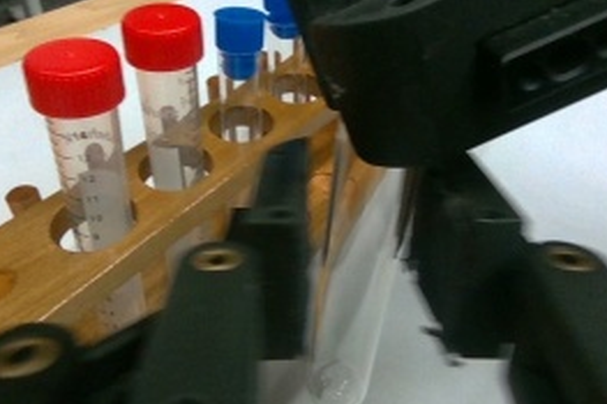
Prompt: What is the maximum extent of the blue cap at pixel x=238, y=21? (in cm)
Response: 2.2 cm

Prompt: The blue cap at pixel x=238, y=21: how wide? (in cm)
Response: 1.4 cm

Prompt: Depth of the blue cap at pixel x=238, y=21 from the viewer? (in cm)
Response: 15.3 cm

